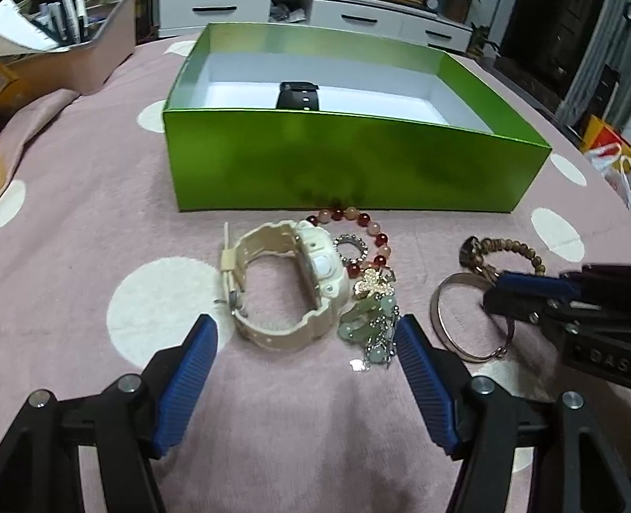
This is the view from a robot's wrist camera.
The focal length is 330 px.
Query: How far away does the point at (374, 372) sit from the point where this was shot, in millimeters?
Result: Roughly 159 millimeters from the viewpoint.
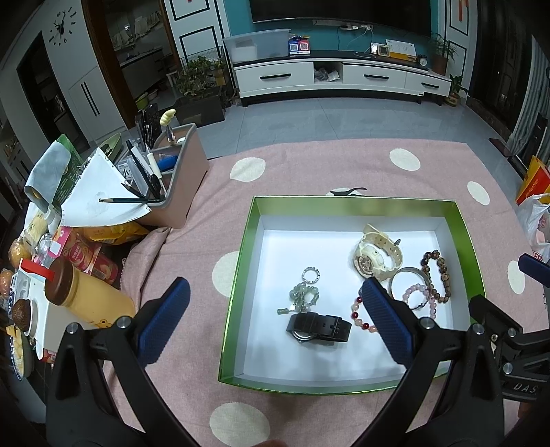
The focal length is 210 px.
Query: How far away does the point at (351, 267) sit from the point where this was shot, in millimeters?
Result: Roughly 255 millimeters from the viewpoint.
